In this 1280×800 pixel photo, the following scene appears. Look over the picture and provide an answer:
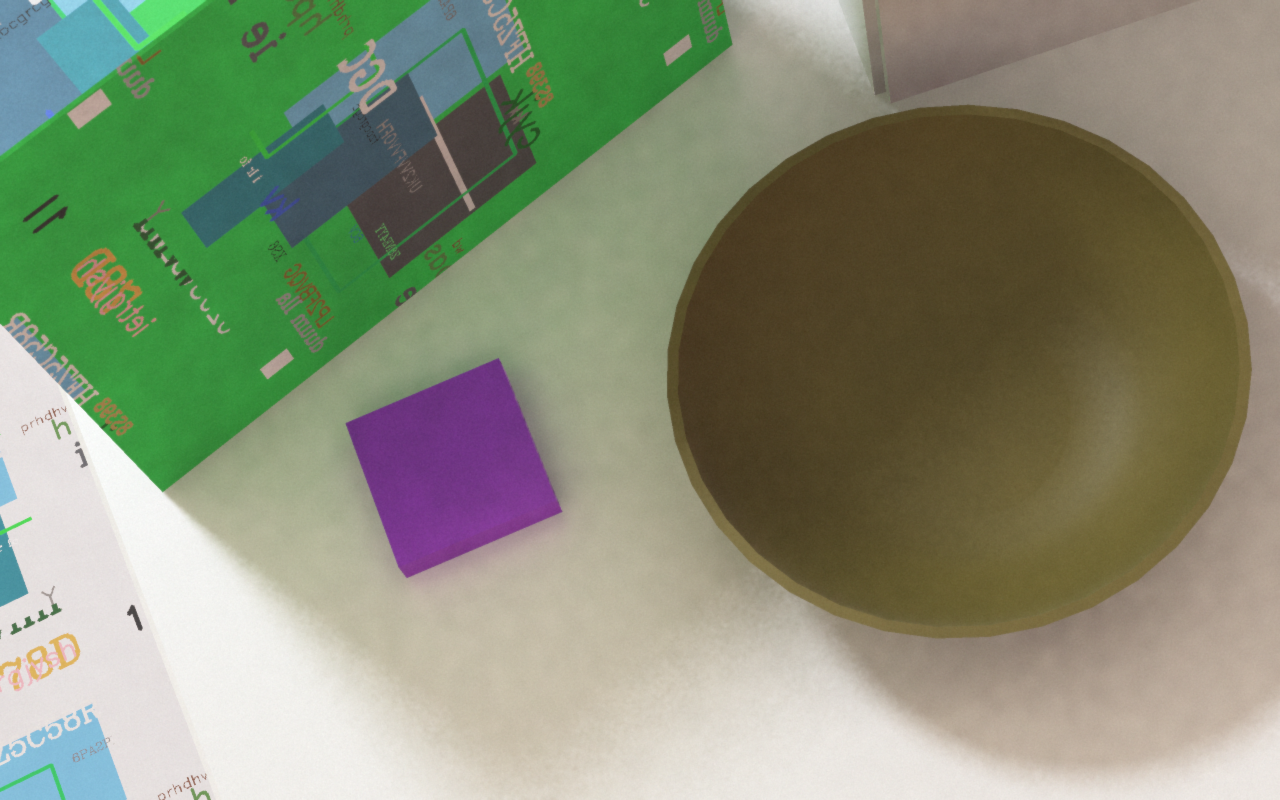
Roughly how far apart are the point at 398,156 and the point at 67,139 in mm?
116

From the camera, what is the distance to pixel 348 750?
663mm

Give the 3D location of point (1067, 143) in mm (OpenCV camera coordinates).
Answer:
(115, -69, 656)

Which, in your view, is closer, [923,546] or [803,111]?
[923,546]

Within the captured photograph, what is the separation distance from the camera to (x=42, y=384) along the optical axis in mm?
1650

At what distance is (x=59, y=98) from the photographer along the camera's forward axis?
1.810 ft

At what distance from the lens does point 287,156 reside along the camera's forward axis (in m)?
0.62

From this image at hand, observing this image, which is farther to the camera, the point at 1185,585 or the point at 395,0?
the point at 1185,585

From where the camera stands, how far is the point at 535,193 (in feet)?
2.35

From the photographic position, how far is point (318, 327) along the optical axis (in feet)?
2.27

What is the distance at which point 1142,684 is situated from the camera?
63.6 centimetres

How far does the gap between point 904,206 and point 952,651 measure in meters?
0.13

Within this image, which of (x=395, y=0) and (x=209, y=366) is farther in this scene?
(x=209, y=366)

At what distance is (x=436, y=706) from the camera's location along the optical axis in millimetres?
664

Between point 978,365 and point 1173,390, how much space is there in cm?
5.5

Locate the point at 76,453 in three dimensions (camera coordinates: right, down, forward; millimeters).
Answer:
(-377, 36, 1626)

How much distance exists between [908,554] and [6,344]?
1136 millimetres

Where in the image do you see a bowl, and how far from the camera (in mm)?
[959, 371], 673 mm
